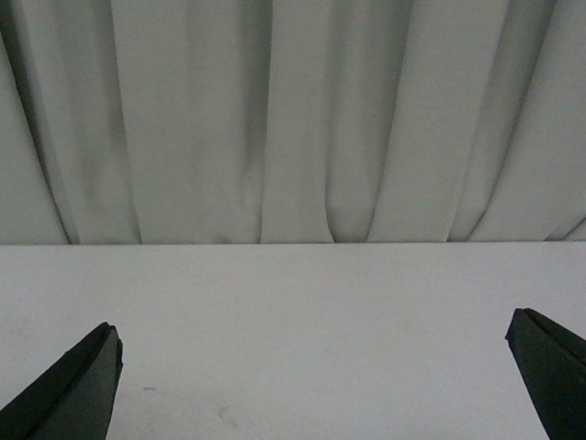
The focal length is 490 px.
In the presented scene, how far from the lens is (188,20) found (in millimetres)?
414

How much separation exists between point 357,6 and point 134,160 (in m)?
0.260

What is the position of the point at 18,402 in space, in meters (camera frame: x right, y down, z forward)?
(-0.043, 0.028, 0.072)

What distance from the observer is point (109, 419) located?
92 mm

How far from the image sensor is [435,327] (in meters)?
0.481

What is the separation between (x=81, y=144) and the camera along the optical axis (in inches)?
19.05

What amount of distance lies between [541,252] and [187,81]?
45.7 centimetres

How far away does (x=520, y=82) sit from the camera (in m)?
0.481

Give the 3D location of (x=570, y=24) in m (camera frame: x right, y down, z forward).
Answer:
(0.238, -0.168, 0.432)

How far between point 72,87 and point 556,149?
18.97 inches

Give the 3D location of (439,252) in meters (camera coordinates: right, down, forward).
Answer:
(0.173, 0.039, 0.594)

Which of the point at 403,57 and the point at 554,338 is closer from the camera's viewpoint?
the point at 554,338

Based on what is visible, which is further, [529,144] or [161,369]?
[529,144]

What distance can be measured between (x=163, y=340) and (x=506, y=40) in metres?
0.419

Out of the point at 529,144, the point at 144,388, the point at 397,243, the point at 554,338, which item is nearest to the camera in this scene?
the point at 554,338

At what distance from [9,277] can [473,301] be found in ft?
1.641

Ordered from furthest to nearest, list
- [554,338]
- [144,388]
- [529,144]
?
1. [529,144]
2. [144,388]
3. [554,338]

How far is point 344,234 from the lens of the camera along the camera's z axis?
1.919ft

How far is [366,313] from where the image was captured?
49.2 cm

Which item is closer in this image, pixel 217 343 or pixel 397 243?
pixel 217 343

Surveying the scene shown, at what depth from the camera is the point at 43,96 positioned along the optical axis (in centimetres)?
44.0

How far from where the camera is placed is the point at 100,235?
56.4cm

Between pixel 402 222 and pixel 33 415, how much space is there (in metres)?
0.528
